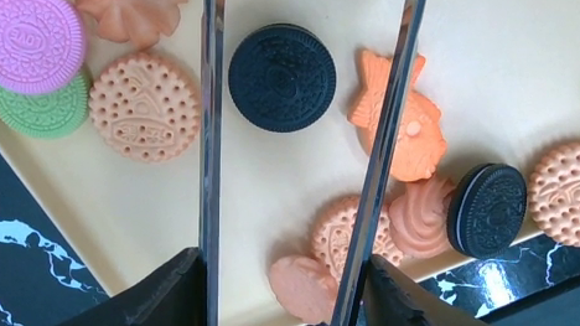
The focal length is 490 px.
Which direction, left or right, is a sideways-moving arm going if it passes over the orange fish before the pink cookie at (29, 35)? left
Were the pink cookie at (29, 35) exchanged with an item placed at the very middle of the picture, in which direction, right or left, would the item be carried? left
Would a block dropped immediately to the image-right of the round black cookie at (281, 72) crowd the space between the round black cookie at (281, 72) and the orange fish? yes
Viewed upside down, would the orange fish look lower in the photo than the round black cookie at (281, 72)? no
